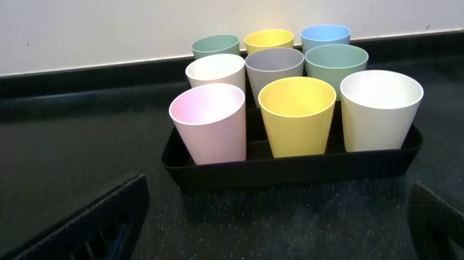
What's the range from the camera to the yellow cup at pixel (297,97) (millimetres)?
Roughly 365 mm

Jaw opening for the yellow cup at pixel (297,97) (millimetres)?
Roughly 76 mm

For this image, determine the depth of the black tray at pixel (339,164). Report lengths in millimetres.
Roughly 312 mm

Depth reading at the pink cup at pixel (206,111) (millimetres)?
Roughly 357 mm

